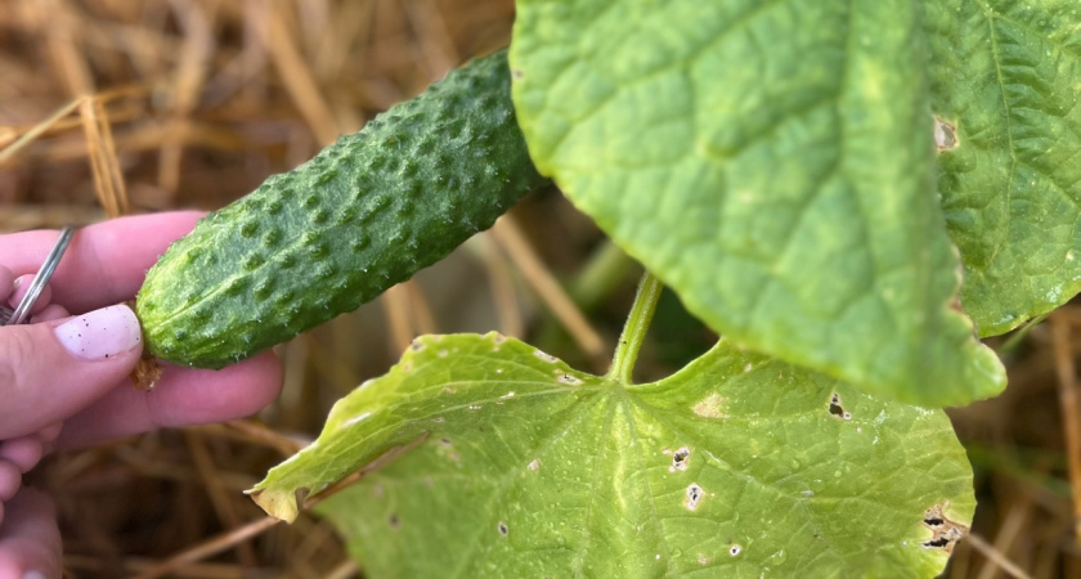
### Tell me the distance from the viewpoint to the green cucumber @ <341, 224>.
233 millimetres.

